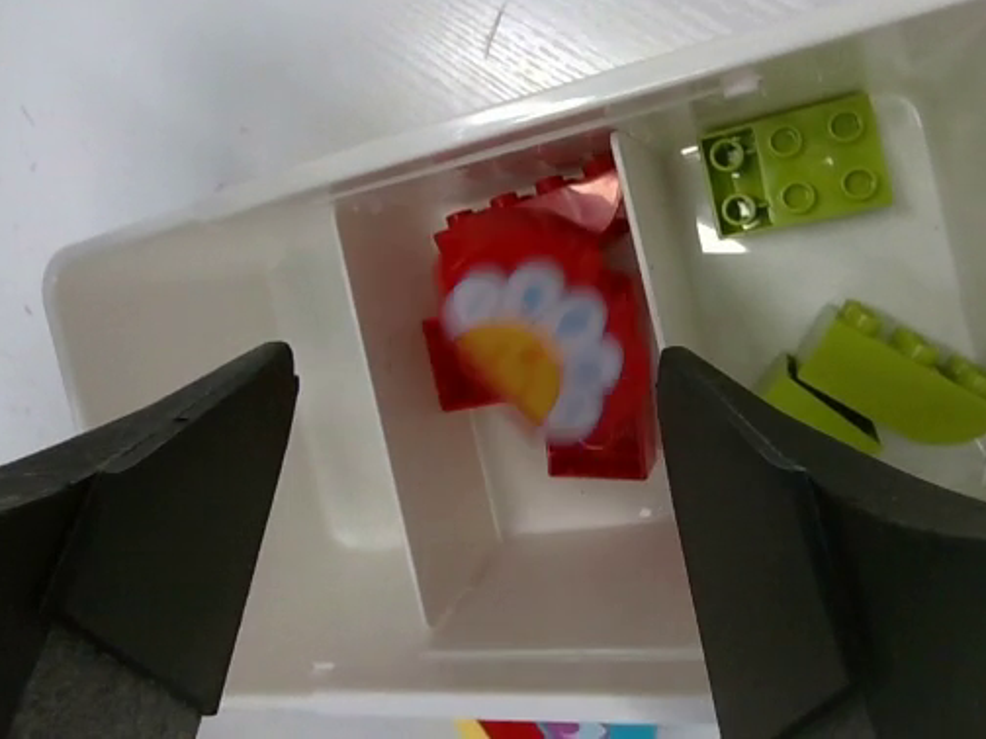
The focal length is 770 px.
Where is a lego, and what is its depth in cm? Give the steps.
Pixel: (808, 163)
Opposite edges: (711, 189), (882, 147)
Span in pixels = √((882 - 711)² + (189 - 147)²) = 176 px
Real span ≈ 4.7 cm
Distance = focal length × real span / span in pixels = 770 × 4.7 / 176 = 20.6 cm
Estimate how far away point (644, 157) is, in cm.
20.8
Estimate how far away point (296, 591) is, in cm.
27.6
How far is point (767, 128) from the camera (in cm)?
21.8
